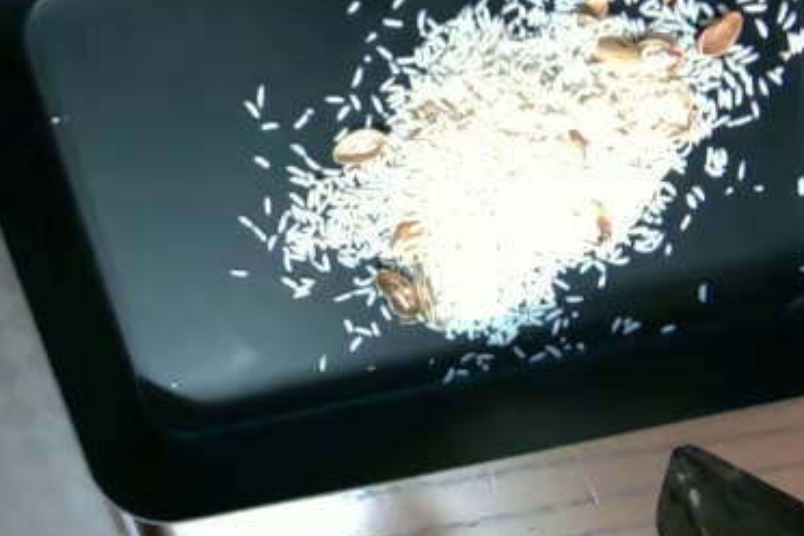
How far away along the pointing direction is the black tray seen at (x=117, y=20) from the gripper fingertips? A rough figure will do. 7 inches
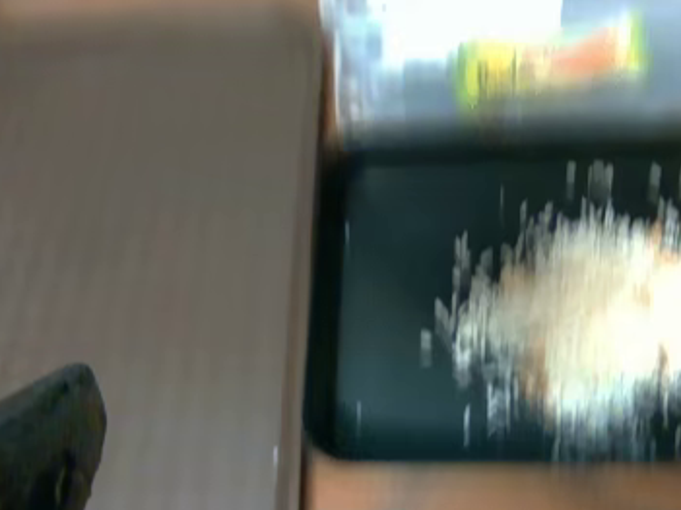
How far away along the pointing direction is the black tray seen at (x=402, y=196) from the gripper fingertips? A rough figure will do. 11 inches
